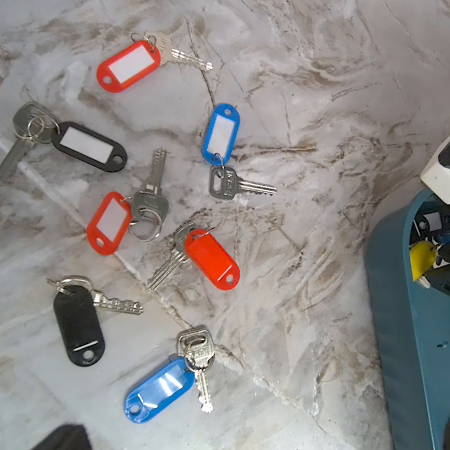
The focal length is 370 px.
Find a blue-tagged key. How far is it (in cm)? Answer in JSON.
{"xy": [170, 383], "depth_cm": 24.7}
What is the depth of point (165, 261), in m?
0.259
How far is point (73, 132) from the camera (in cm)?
24.7
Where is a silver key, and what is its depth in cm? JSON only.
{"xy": [225, 182], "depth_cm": 27.9}
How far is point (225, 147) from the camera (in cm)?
28.1
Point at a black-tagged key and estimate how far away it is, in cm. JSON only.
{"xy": [74, 301], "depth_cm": 23.4}
